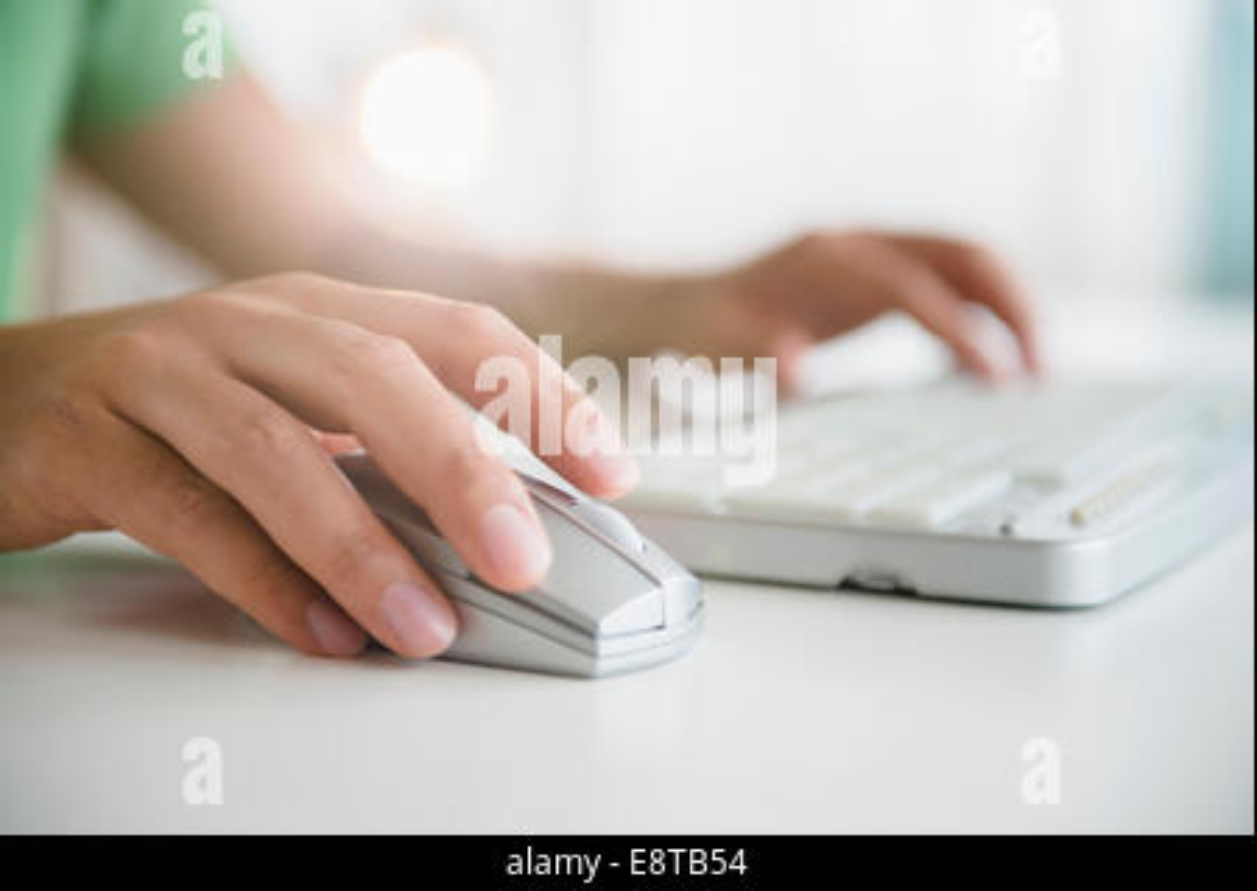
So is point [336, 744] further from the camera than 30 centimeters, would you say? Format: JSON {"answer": true}
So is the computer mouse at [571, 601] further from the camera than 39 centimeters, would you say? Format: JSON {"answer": true}
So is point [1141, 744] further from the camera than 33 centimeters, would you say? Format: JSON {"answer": true}
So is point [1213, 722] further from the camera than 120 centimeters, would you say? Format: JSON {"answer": false}
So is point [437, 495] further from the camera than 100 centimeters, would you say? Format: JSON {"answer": false}
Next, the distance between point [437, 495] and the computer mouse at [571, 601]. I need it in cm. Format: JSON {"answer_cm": 3.8}
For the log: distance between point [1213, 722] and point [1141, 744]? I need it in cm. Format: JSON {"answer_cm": 2.6}
